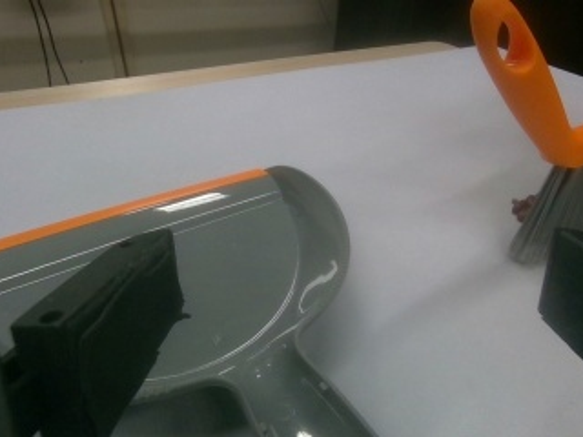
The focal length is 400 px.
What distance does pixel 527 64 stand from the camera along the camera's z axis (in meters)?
0.177

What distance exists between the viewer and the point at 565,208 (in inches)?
8.77

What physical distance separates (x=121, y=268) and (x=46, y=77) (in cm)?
142.9

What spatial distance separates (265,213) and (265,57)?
1.510m

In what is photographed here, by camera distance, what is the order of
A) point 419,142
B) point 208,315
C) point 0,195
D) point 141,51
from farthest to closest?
point 141,51
point 419,142
point 0,195
point 208,315

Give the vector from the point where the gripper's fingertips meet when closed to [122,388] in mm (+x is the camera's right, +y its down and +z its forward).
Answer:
(-47, 22, -42)

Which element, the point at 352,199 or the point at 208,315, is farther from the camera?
the point at 352,199

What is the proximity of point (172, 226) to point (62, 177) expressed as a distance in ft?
0.310

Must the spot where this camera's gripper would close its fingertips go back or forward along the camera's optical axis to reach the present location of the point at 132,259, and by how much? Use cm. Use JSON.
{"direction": "back", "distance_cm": 3.5}

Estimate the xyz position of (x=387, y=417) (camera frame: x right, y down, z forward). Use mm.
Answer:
(38, 79, 154)

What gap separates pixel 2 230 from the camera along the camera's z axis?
8.95 inches

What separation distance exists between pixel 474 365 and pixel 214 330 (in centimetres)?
11.9

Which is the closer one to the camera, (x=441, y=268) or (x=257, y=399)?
(x=257, y=399)

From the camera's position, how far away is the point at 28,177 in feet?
0.875

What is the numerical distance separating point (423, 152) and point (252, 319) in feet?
0.714

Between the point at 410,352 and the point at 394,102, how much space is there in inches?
11.72

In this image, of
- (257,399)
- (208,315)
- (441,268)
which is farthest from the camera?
(441,268)

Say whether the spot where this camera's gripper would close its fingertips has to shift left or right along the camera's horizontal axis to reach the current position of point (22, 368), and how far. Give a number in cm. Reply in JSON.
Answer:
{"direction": "left", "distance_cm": 5.7}

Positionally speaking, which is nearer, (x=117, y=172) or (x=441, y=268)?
(x=441, y=268)

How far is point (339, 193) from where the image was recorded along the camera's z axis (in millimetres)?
272

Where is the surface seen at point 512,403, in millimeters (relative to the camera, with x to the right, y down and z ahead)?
(94, 78, 160)

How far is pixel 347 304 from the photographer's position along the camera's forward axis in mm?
198

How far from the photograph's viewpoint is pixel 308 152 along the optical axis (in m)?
0.315

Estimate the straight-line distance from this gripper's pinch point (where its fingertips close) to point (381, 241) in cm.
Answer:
12.9

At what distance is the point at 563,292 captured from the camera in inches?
3.09

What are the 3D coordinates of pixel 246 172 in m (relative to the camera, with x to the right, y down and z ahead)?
(-0.031, -0.033, 0.280)

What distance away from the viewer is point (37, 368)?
0.059 meters
